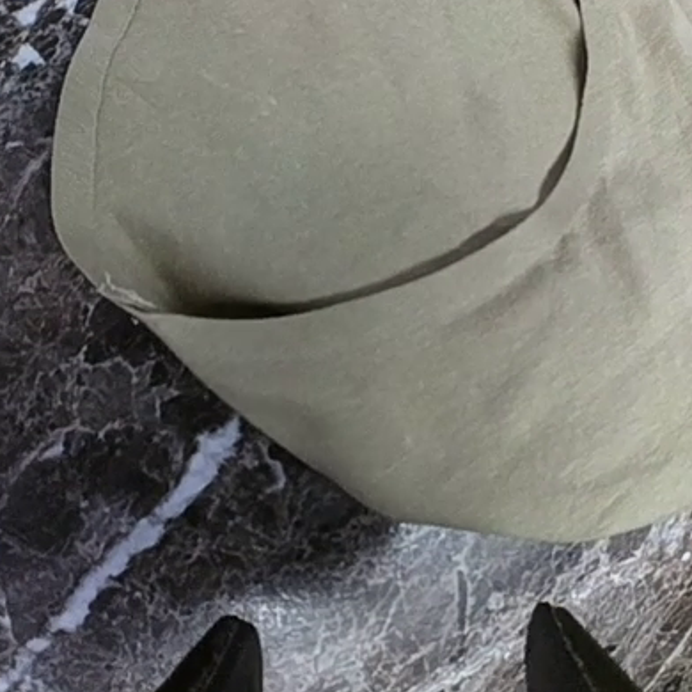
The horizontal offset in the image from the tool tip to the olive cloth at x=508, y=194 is 0.03 meters right.
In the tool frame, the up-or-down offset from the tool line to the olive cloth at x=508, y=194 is 0.06 meters up.
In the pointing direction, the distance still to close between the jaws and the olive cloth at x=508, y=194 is 0.07 meters.
